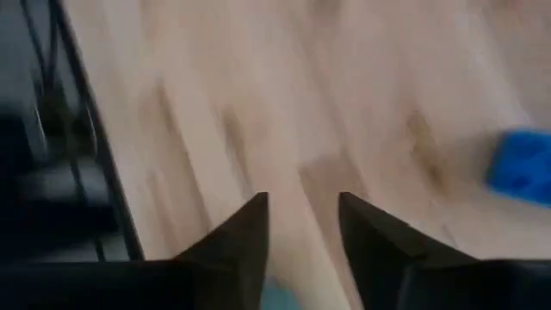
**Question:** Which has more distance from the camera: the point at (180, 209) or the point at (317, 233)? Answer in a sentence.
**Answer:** For the point at (317, 233) versus the point at (180, 209), the deeper object is the point at (180, 209).

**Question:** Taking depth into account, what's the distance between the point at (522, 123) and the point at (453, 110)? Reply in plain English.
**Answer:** Straight-line distance, the point at (522, 123) to the point at (453, 110): 3.4 cm.

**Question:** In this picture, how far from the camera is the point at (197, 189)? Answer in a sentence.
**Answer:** The image puts the point at (197, 189) at a depth of 24.8 cm.

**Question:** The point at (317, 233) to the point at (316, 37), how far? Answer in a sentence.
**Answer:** The real-world distance between the point at (317, 233) and the point at (316, 37) is approximately 14.1 cm.

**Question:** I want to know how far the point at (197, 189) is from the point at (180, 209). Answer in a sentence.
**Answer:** The point at (197, 189) and the point at (180, 209) are 2.9 cm apart.

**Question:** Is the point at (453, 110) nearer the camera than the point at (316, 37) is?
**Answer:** Yes.

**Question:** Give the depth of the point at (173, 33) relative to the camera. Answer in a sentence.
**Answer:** The camera sees the point at (173, 33) at a depth of 25.4 cm.

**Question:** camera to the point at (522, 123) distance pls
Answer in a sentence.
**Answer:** The camera is separated from the point at (522, 123) by 15.2 cm.

